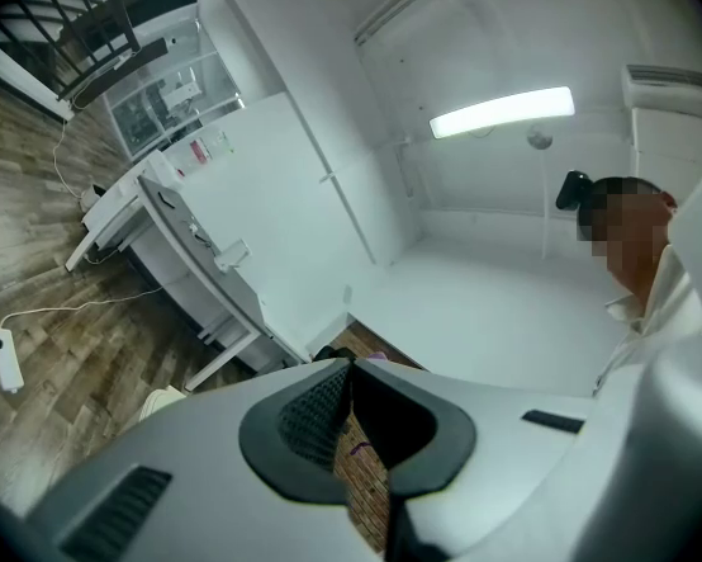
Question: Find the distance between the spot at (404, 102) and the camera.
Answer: 177.8 centimeters.

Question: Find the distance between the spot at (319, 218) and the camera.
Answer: 199.8 centimeters.

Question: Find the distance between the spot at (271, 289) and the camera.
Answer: 190.9 centimeters.

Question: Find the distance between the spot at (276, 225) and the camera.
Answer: 177.0 centimeters.

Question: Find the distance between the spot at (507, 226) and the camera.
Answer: 172.7 centimeters.

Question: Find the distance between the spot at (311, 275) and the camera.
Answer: 211.3 centimeters.

